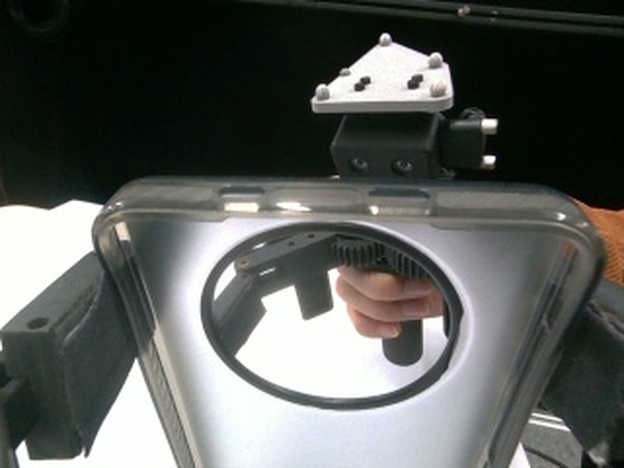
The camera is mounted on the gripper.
Answer this for the image: the spot at [416, 30] closer to the camera than the spot at [45, 92]?
Answer:
Yes
Tell me which of the spot at [205, 63] and the spot at [123, 348] sits nearer to the lens.
Answer:
The spot at [123, 348]
whats closer to the camera the spot at [47, 121] or the spot at [256, 447]
Answer:
The spot at [256, 447]
What's the depth of the spot at [143, 121] in this frame?
Answer:
50.7 inches
